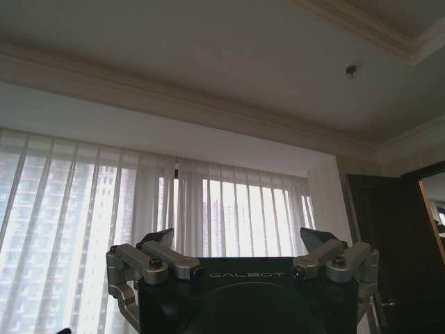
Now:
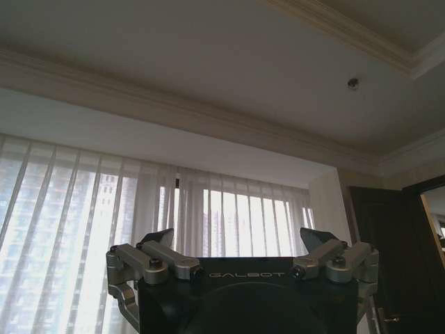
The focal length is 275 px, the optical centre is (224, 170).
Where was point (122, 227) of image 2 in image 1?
[122, 218]
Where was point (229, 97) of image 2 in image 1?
[226, 86]
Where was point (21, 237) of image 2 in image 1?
[22, 230]
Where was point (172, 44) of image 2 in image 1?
[168, 33]
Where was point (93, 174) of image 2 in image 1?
[92, 165]
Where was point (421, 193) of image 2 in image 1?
[419, 180]
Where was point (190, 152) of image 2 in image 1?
[189, 142]
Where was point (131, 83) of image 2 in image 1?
[127, 74]
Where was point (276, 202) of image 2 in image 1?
[275, 190]
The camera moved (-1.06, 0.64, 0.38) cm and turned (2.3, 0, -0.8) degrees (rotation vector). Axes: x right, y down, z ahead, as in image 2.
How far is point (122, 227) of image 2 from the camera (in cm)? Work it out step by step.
In image 1: (122, 218)
Lens distortion: small
With the camera's turn undone = (122, 218) rotated by (-2.3, 0, 0.8) degrees = (120, 228)
Parallax in x = 120 - 122 = -2 px, too small to triangulate
Depth by eye ≈ 242.4 cm
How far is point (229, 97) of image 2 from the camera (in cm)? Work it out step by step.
In image 1: (226, 86)
Lens distortion: small
With the camera's turn undone = (226, 86) rotated by (-2.3, 0, 0.8) degrees = (227, 98)
Parallax in x = 227 - 229 = -2 px, too small to triangulate
Depth by eye ≈ 208.7 cm
